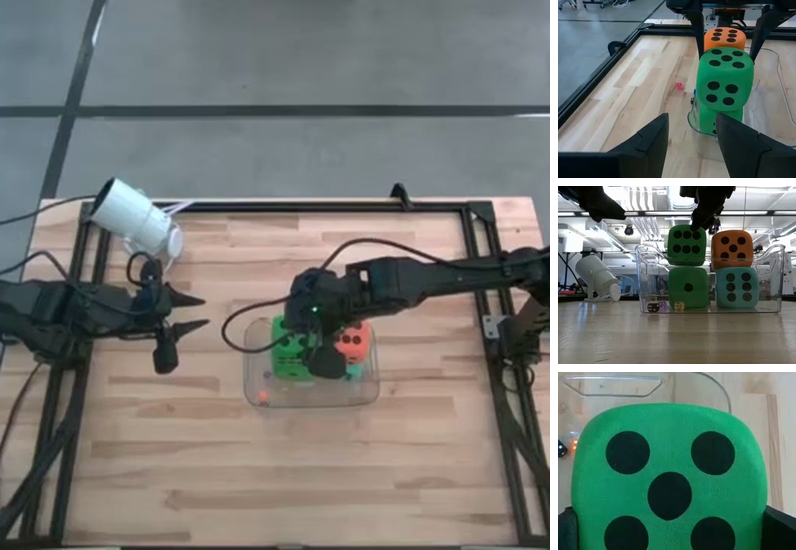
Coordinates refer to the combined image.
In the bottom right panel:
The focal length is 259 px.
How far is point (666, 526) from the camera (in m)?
0.097
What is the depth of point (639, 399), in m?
0.288
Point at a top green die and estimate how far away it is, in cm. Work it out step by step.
Position in the image: (669, 498)
Opposite edges: (571, 502), (766, 502)
Apparent span = 766 - 571 = 195 px
Physical span ≈ 7.5 cm
Depth = focal length * physical span / apparent span = 259 * 7.5 / 195 = 10.0 cm
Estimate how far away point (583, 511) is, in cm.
9.8
